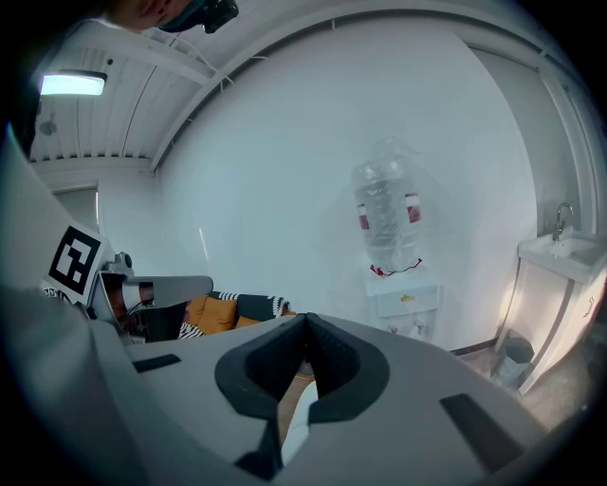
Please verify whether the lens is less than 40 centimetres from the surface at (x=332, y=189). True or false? false
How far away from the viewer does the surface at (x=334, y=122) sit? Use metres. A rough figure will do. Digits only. 0.67
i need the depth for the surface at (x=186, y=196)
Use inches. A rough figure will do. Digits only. 53
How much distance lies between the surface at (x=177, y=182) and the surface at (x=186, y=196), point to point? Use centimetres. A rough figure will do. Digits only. 35
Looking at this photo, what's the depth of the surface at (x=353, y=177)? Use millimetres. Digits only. 554
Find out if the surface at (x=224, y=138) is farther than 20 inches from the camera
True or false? true
